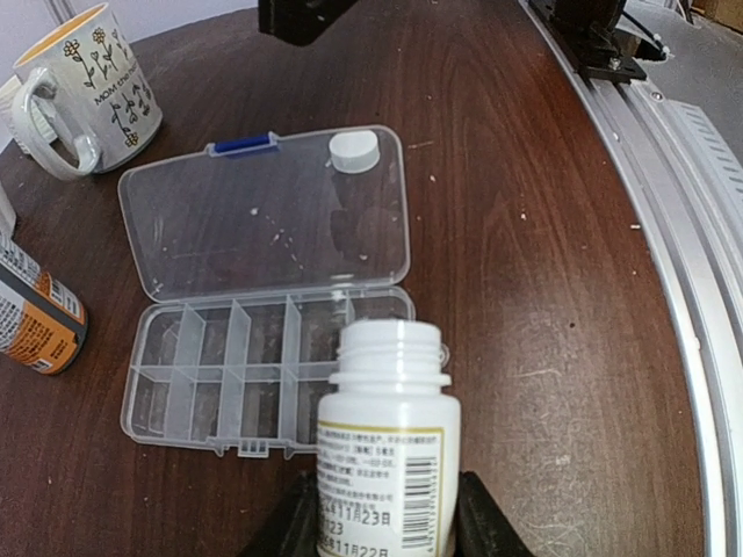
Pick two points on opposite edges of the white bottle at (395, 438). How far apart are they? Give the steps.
True size ≈ 3.0 cm
Opposite edges: (318, 438), (459, 438)
Size in pixels = 459 - 318 = 141 px
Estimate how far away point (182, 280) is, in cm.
16.9
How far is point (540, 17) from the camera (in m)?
0.335
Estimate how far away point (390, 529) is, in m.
0.067
